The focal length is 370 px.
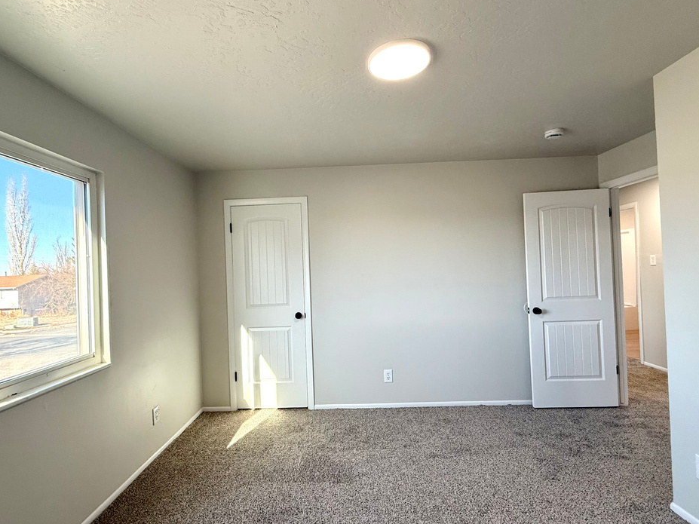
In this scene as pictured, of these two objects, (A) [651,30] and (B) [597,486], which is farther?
(B) [597,486]

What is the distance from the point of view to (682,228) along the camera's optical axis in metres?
1.92

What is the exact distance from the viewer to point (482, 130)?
2.81 meters

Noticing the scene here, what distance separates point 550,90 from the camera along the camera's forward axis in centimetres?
216

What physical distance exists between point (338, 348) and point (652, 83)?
9.78 ft

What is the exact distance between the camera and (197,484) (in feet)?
7.70

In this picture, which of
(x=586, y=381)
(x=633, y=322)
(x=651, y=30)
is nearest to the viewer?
(x=651, y=30)

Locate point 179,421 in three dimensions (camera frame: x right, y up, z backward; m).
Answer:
(-1.47, -1.37, -3.10)

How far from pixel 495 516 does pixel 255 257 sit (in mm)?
2784

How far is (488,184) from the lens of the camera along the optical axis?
3.66 metres

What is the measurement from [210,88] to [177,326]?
204 cm

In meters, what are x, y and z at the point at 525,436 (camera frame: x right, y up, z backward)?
(1.37, -1.37, -2.93)

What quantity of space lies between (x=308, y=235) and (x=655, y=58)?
2.70 meters

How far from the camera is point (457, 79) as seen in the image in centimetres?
199

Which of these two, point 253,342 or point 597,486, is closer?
point 597,486

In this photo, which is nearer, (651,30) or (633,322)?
(651,30)

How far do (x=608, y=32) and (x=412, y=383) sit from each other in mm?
2990

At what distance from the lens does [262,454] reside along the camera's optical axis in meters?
2.73

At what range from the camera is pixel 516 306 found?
3.63 meters

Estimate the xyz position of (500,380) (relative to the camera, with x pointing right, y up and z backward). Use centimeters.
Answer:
(145, -115, -362)

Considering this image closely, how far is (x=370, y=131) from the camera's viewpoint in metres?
2.73

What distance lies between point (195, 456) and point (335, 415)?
126cm

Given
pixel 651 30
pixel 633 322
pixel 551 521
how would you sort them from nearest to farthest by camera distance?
1. pixel 651 30
2. pixel 551 521
3. pixel 633 322
